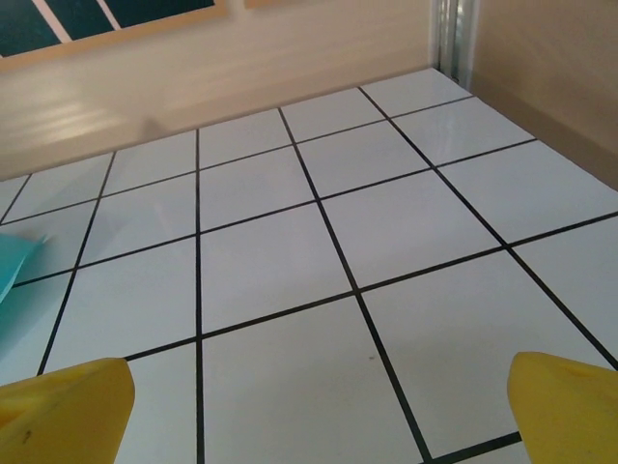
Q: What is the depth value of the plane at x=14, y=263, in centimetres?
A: 29.3 centimetres from the camera.
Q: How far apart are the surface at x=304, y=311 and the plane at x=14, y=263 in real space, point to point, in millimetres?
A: 236 millimetres
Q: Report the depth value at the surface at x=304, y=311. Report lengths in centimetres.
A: It's about 23.2 centimetres away.
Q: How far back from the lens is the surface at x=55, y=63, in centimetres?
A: 41.0 centimetres.
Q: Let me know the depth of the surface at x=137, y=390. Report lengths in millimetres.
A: 211 millimetres.
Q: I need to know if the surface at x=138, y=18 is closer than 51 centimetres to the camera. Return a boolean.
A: True
